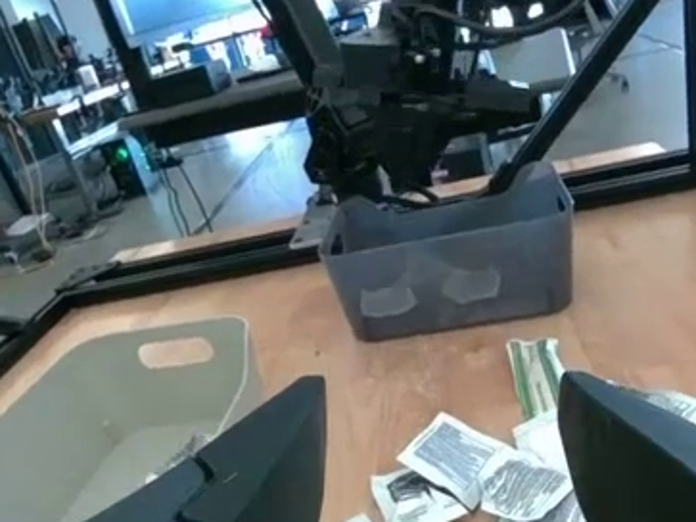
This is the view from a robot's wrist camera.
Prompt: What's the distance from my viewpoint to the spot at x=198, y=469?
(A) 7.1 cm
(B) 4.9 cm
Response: (A) 7.1 cm

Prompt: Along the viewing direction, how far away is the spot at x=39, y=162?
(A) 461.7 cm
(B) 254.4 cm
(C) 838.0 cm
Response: (A) 461.7 cm

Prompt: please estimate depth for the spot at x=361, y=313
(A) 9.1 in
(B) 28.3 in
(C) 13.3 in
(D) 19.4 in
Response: (D) 19.4 in

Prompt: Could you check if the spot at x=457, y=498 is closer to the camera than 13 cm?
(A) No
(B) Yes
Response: (A) No

